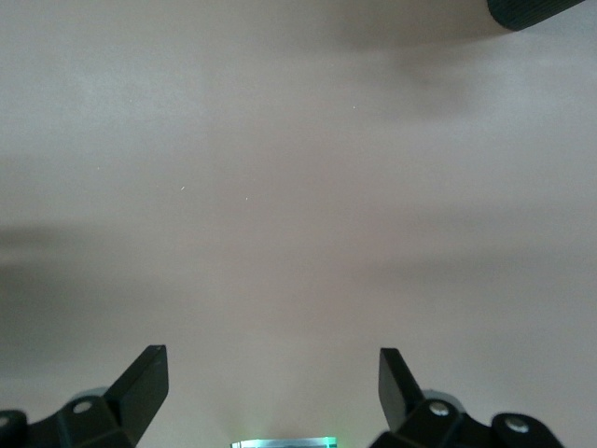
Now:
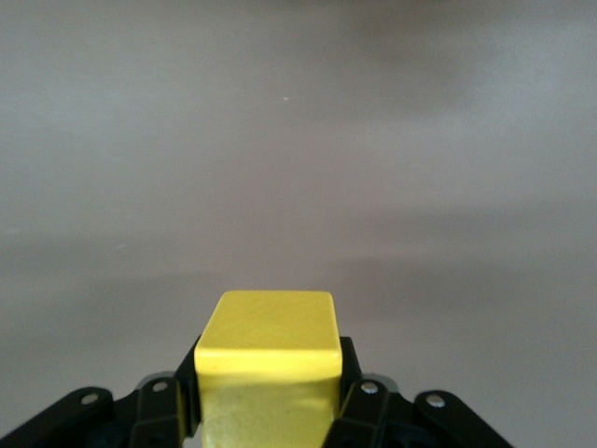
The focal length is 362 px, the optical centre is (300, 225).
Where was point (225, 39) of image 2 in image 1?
[319, 70]
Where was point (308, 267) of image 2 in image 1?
[365, 213]
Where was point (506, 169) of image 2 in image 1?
[494, 151]
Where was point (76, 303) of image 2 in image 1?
[219, 234]
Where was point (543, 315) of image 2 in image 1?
[517, 247]
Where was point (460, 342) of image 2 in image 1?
[461, 264]
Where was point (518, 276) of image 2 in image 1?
[501, 222]
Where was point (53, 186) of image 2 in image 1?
[210, 160]
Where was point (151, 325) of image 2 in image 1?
[265, 249]
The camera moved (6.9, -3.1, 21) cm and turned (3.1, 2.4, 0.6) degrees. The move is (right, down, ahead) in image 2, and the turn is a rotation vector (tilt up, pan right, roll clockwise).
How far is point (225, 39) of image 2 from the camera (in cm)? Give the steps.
Match in image 1: (319, 70)
Lens distortion: small
With the camera's turn undone = (319, 70) rotated by (-3.1, -2.4, -0.6) degrees = (302, 93)
Shift in x = 302 - 225 = 77 px
Pixels from centre = 302 - 300 = 2 px
Depth = (focal length * move right - pixels from centre * move ahead) / shift = (362 * 6.9 - 2 * 21) / 77 = (2497.8 - 42) / 77 = 2455.8 / 77 = 31.9 cm
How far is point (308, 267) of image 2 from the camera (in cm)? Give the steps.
Match in image 1: (365, 213)
Lens distortion: small
With the camera's turn undone = (365, 213) rotated by (-3.1, -2.4, -0.6) degrees = (349, 232)
Shift in x = 349 - 308 = 41 px
Pixels from centre = 349 - 300 = 49 px
Depth = (focal length * move right - pixels from centre * move ahead) / shift = (362 * 6.9 - 49 * 21) / 41 = (2497.8 - 1029) / 41 = 1468.8 / 41 = 35.8 cm
